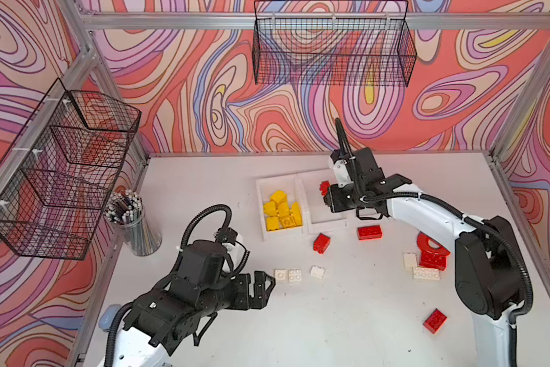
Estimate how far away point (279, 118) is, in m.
1.19
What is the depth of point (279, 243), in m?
1.02
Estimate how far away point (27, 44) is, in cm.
76.5
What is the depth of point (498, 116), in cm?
119.3
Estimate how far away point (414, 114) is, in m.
1.19
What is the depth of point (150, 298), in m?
0.53
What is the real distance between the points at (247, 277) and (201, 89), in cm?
66.6
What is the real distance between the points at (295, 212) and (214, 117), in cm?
41.5
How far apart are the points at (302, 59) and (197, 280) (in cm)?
72.1
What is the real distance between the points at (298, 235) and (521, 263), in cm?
56.5
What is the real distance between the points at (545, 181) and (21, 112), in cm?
128.4
